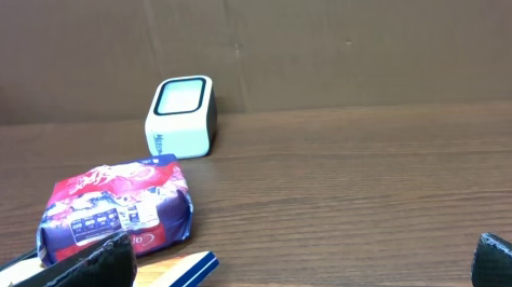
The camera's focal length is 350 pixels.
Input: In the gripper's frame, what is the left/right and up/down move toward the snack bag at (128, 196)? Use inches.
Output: 6 in to the left, 5 in down.
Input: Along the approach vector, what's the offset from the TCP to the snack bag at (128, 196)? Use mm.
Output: 193 mm.
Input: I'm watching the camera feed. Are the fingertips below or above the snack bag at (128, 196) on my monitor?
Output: Below.
